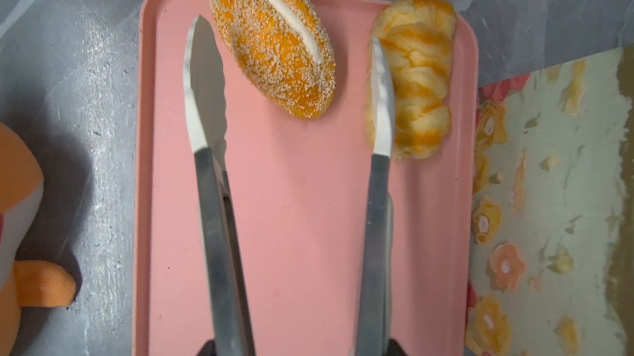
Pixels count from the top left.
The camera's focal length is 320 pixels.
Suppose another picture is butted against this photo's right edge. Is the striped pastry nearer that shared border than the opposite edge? yes
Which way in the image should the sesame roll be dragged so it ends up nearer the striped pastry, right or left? right
